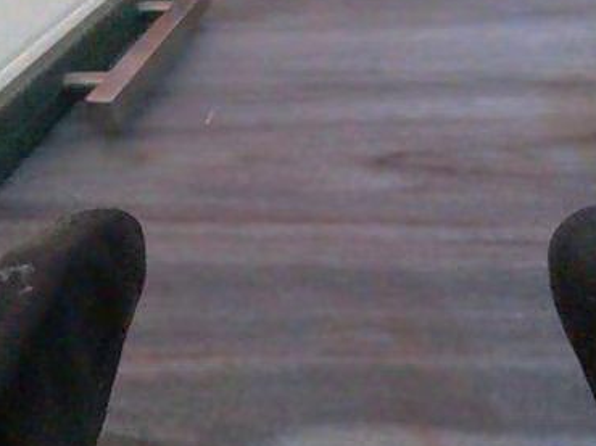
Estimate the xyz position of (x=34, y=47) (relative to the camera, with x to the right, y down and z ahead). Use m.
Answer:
(-0.113, -0.075, 0.280)

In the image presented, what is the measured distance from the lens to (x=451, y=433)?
149mm

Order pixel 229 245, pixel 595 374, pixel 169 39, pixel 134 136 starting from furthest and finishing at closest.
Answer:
pixel 169 39
pixel 134 136
pixel 229 245
pixel 595 374

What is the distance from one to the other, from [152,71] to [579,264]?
0.754 ft

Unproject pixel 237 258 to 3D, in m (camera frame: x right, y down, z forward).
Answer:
(-0.018, 0.011, 0.199)

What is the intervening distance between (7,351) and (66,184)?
180 millimetres

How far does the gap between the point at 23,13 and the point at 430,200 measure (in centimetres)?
22.4

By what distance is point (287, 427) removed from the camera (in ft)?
0.50

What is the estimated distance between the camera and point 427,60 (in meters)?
0.31

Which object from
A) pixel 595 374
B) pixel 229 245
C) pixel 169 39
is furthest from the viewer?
pixel 169 39

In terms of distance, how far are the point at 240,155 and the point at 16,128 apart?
0.272 ft

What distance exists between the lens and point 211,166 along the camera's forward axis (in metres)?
0.24

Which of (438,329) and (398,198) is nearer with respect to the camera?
(438,329)

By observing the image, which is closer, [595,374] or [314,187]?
[595,374]

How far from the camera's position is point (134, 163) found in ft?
0.80

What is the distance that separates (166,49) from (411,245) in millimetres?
164

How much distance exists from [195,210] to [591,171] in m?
0.14

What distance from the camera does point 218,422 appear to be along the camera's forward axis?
6.09 inches

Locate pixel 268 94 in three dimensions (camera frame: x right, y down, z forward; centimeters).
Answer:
(-1.3, -5.6, 28.6)

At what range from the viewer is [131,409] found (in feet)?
0.52

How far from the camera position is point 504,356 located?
0.17 metres

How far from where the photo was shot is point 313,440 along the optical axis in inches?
5.92
